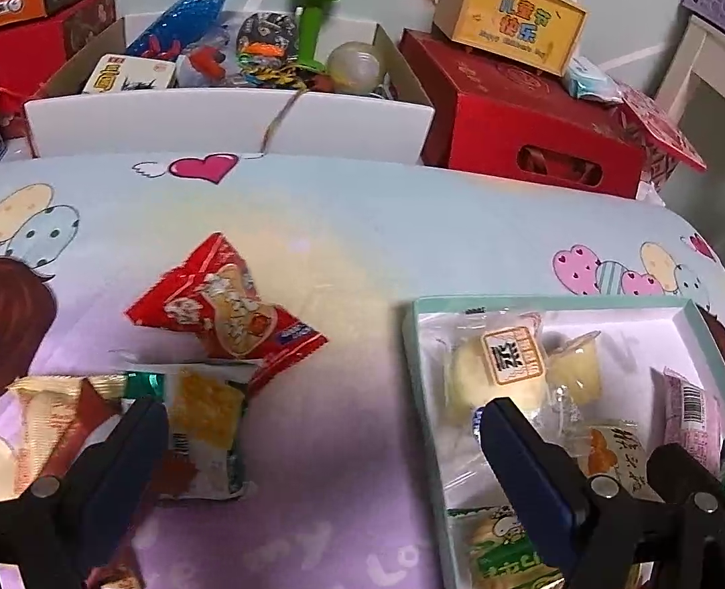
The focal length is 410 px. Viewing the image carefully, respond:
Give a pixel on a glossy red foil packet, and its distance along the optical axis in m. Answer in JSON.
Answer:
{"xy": [226, 314], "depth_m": 0.179}

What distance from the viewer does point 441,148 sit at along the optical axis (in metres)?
0.44

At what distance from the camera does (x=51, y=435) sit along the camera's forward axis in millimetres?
129

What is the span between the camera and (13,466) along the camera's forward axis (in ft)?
0.45

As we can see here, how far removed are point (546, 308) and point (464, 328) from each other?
7.6cm

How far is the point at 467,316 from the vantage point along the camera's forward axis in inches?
9.15

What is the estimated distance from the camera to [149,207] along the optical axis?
0.859 feet

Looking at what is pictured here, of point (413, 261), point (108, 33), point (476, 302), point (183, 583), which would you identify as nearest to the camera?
point (183, 583)

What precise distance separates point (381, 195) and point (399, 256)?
0.217 feet

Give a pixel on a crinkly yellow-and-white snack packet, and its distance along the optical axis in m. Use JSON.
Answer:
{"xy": [210, 431], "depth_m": 0.153}

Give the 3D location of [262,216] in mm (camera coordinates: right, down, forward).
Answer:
(-70, -55, 280)

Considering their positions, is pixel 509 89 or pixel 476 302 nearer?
pixel 476 302

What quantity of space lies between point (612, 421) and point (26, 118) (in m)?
0.55

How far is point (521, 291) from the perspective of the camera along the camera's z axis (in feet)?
0.95

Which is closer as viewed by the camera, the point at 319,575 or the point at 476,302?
the point at 319,575

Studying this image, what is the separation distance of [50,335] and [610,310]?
0.38 m

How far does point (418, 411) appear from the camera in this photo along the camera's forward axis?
205 millimetres

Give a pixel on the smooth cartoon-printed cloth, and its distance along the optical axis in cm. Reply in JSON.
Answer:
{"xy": [323, 244], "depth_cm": 27.6}

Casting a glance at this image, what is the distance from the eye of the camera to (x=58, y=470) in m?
0.11

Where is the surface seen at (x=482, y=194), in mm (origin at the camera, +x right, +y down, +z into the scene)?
(110, -90, 358)
